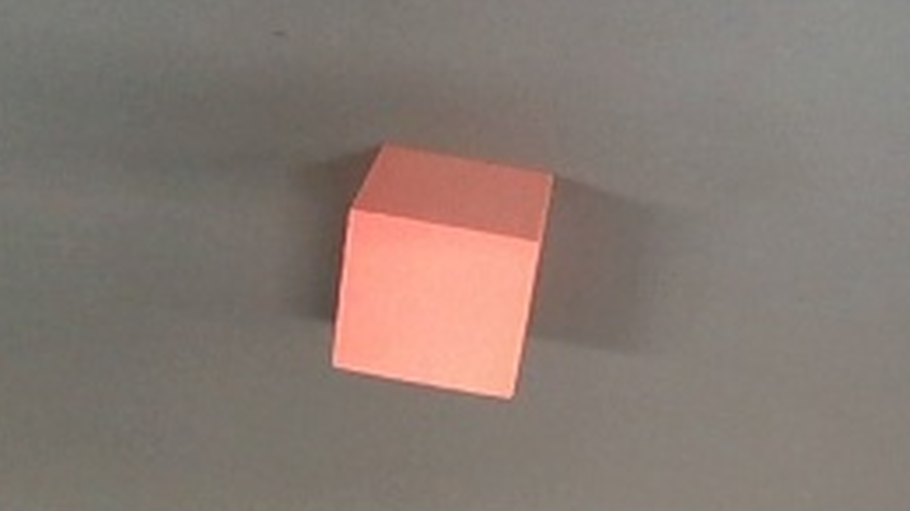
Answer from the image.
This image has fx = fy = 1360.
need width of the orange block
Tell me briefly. Just about 6.1 cm.
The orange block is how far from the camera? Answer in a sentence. That's 43.4 cm.
